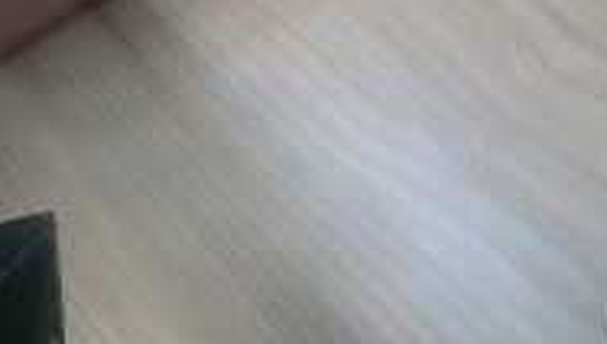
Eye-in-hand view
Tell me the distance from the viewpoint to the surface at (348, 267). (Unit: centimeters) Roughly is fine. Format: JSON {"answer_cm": 21}
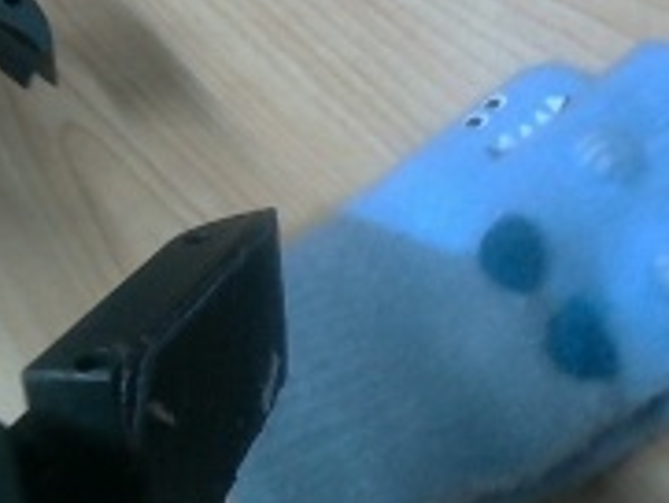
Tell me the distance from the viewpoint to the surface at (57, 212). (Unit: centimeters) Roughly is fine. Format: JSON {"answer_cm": 21}
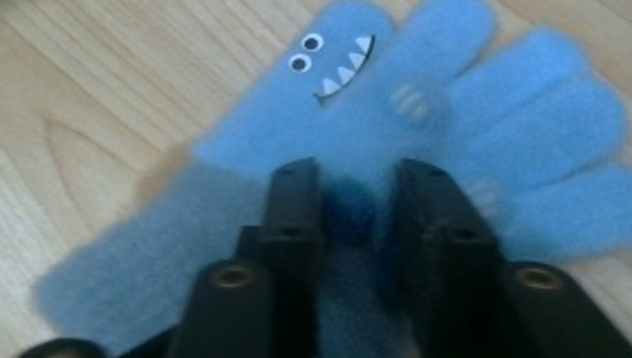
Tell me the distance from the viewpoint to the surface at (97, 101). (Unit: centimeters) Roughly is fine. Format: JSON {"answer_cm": 12}
